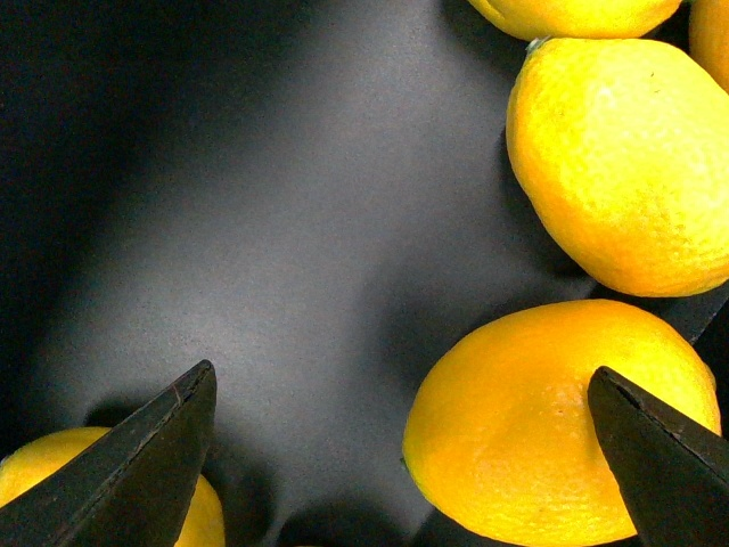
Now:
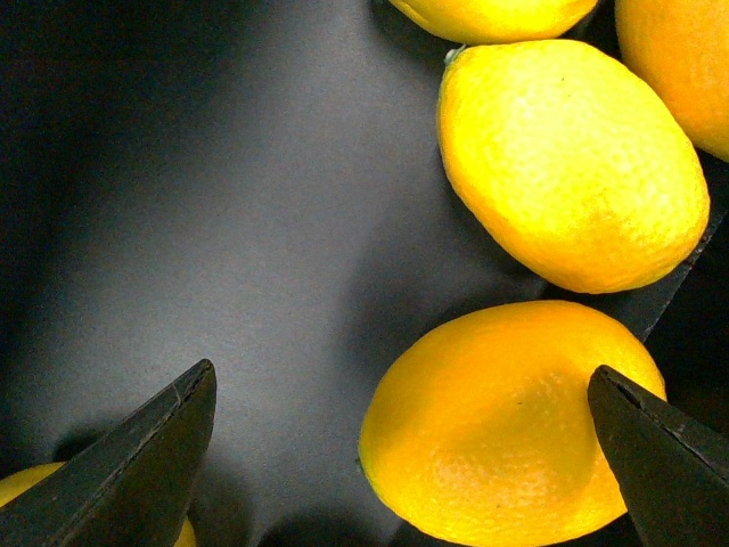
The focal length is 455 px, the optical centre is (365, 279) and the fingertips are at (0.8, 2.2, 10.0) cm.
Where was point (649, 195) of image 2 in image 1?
[721, 199]
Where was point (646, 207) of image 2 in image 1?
[715, 211]
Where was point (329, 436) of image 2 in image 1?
[363, 423]
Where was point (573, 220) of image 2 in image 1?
[640, 215]
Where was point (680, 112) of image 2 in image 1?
out of view
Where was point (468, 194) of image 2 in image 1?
[535, 180]
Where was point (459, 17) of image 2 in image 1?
[540, 13]
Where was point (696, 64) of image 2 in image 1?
out of view
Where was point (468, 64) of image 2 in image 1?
[554, 52]
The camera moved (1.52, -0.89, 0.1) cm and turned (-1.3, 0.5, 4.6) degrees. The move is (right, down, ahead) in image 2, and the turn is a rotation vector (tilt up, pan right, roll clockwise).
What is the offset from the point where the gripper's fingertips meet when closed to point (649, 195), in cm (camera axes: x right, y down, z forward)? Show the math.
In image 1: (721, 199)
Lens distortion: small
Without the rotation = (721, 199) rotated by (1.3, -0.5, -4.6) degrees = (708, 161)
Shift in x = 708 - 649 = 59 px
Pixels from centre = 708 - 365 = 343 px
Depth = (focal length · move right - pixels from centre · move ahead) / shift = (455 · 1.52 - 343 · 0.1) / 59 = (691.6 - 34.3) / 59 = 657.3 / 59 = 11.1 cm
Right of the camera = (x - centre x) · depth / focal length = (649 - 365) · 11.1 / 455 = 6.9 cm
Down from the camera = (y - centre y) · depth / focal length = (195 - 279) · 11.1 / 455 = -2.0 cm
From the fingertips = (right, down, depth) - fingertips = (6.9, -2.0, 11.1) - (0.8, 2.2, 10.0) = (6.1, -4.2, 1.1) cm
Between the fingers? no
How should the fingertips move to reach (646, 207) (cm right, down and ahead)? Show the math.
In image 1: (715, 211)
Lens distortion: small
Without the rotation = (715, 211) rotated by (1.3, -0.5, -4.6) degrees = (703, 173)
Shift in x = 703 - 646 = 57 px
Pixels from centre = 703 - 365 = 338 px
Depth = (focal length · move right - pixels from centre · move ahead) / shift = (455 · 1.52 - 338 · 0.1) / 57 = (691.6 - 33.8) / 57 = 657.8 / 57 = 11.5 cm
Right of the camera = (x - centre x) · depth / focal length = (646 - 365) · 11.5 / 455 = 7.1 cm
Down from the camera = (y - centre y) · depth / focal length = (207 - 279) · 11.5 / 455 = -1.8 cm
From the fingertips = (right, down, depth) - fingertips = (7.1, -1.8, 11.5) - (0.8, 2.2, 10.0) = (6.3, -4.0, 1.5) cm
Between the fingers? no
